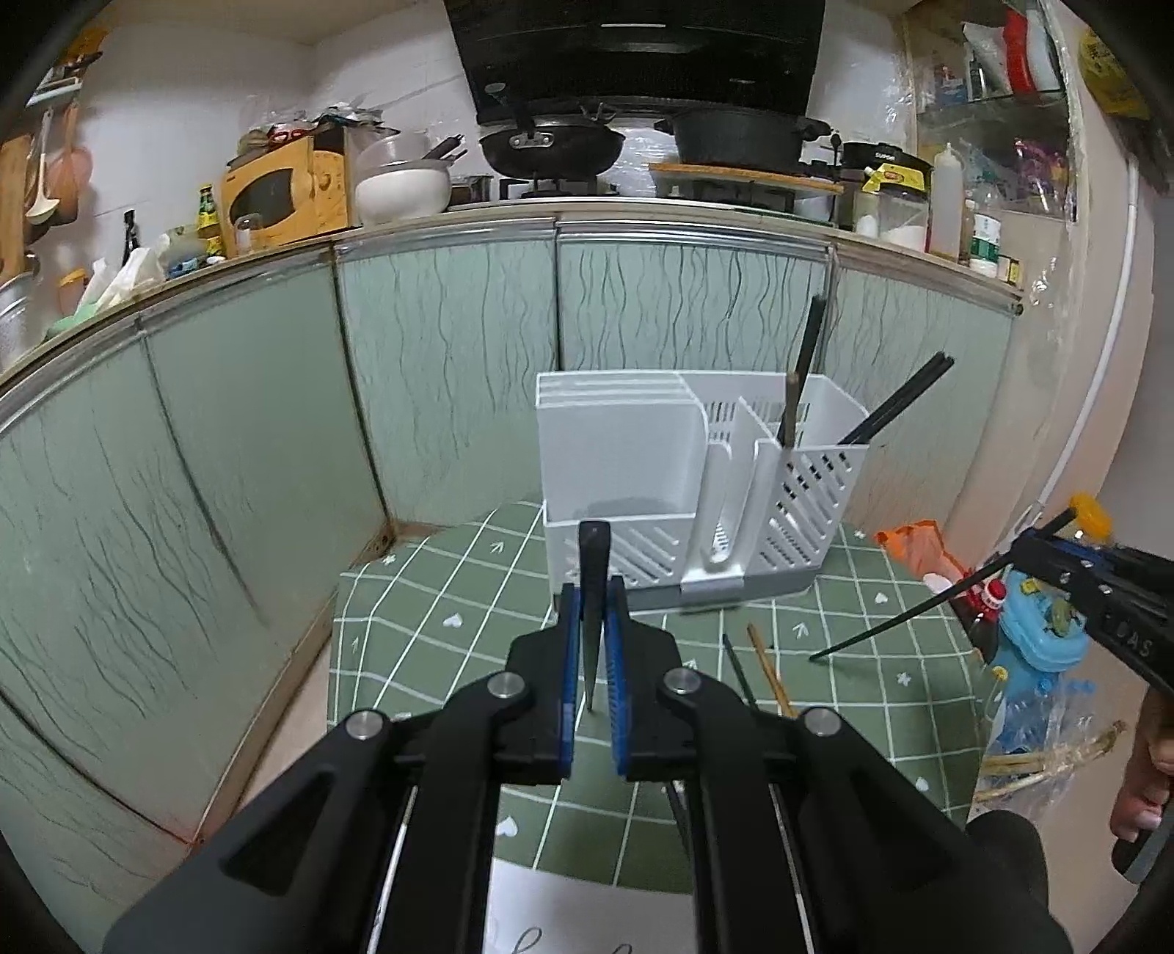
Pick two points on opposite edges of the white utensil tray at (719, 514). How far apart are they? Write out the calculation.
Real span: about 18.3 cm
Opposite edges: (702, 371), (702, 603)
Span in the image = 603 - 371 = 232 px
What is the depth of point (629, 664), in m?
0.08
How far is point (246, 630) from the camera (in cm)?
58.4
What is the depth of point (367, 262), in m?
0.70
